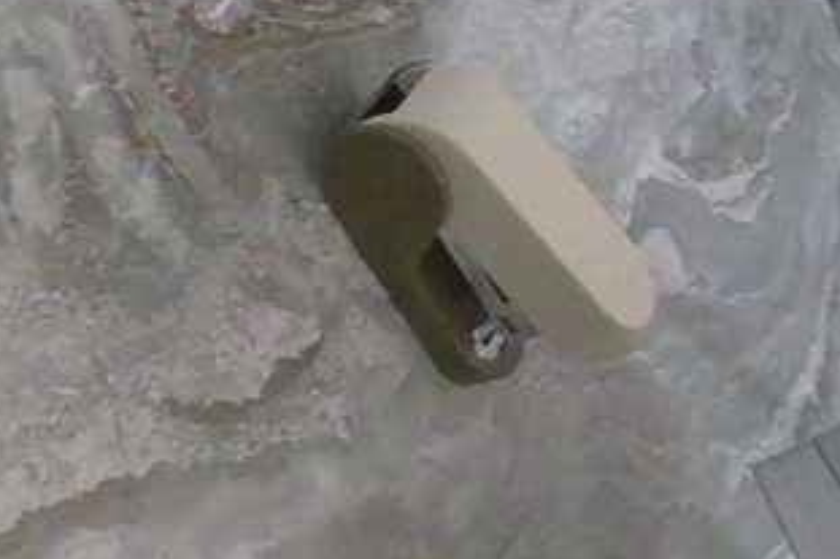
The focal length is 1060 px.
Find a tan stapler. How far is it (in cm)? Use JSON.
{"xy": [501, 222], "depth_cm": 19.4}
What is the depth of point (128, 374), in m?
0.169
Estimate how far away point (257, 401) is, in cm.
18.8
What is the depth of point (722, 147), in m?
0.348
